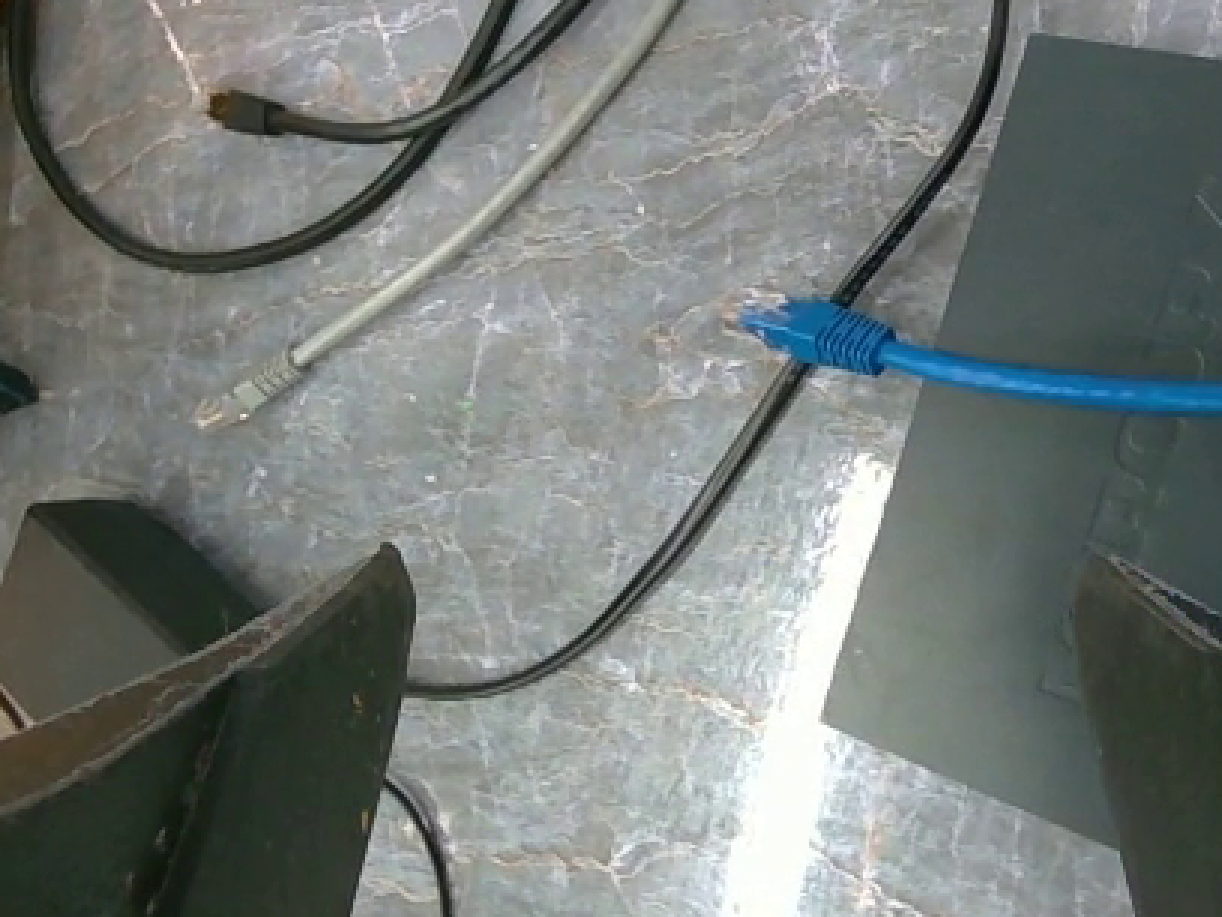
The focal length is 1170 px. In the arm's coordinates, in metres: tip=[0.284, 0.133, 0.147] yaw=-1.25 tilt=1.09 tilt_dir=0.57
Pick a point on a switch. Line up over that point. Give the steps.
Switch: at (1211, 304)
Going straight down, the gripper lands at: (971, 604)
Offset right in the picture ≈ 0.051 m
Offset up in the picture ≈ 0.059 m
Picture right, in the arm's axes = (cos(yaw), sin(yaw)) = (cos(-1.25), sin(-1.25)) = (0.315, -0.949)
Picture up, in the arm's axes = (-sin(yaw), cos(yaw)) = (0.949, 0.315)
Move = offset right × picture right + offset up × picture up = 0.051 × (0.315, -0.949) + 0.059 × (0.949, 0.315) = (0.072, -0.030) m
Goal = tip + move = (0.284, 0.133) + (0.072, -0.030) = (0.356, 0.103) m
Distance to move = √(0.072² + (-0.030)²) = 0.078 m
Lined up already (within 0.02 m)? 0.078 ≥ 0.02, so no
